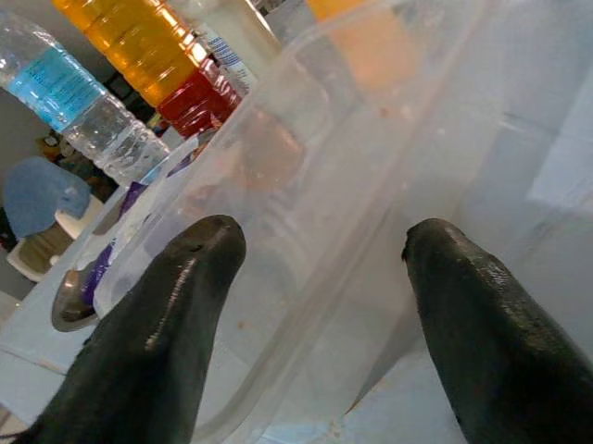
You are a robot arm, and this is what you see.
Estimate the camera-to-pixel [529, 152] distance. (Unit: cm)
11.8

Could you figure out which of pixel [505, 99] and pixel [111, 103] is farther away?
pixel [111, 103]

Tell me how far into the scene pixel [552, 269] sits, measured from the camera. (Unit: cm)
8.7

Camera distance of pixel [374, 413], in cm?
9.5

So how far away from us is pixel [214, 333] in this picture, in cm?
8.6

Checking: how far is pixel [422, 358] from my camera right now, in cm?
9.4

